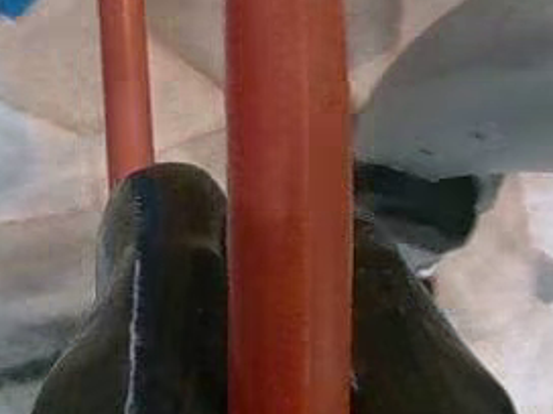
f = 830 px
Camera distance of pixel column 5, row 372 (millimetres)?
758 millimetres
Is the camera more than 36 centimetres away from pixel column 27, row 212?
Yep
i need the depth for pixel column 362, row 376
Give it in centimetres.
6.4 centimetres
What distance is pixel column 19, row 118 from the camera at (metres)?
0.819 metres
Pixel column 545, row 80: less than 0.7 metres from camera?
Yep
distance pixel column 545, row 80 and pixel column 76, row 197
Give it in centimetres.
57.0 centimetres
